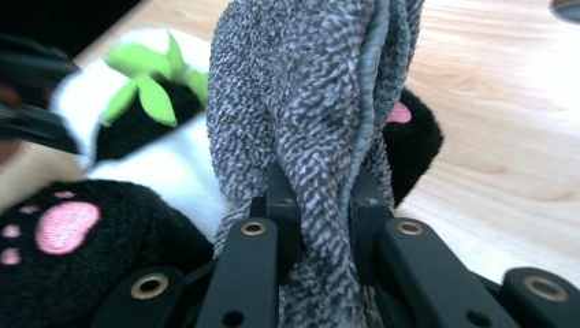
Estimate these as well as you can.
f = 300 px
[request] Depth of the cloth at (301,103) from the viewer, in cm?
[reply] 8.0 cm
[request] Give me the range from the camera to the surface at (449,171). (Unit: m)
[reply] 0.192 m
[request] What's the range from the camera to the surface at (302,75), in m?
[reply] 0.081 m
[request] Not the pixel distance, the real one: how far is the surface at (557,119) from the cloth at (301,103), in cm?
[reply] 19.9 cm
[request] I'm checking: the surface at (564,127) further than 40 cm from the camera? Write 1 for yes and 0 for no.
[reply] 0
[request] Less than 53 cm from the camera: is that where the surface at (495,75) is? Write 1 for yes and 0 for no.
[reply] 1
